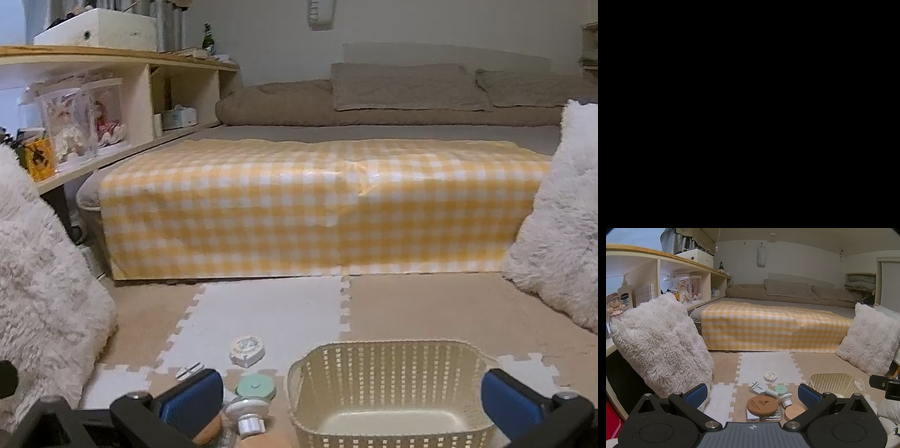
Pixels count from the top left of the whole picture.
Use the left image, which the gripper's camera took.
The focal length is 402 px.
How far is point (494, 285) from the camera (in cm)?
72.6
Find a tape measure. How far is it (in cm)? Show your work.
Pixel: (246, 348)
Opposite edges: (230, 361), (262, 342)
Apparent span = √((262 − 230)² + (361 − 342)²) = 37 px
True span ≈ 5.3 cm
Distance = focal length × true span / apparent span = 402 × 5.3 / 37 = 57.6 cm
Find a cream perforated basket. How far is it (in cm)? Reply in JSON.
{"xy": [390, 410], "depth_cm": 44.8}
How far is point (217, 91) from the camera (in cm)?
162.7
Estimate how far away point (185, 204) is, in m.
0.700
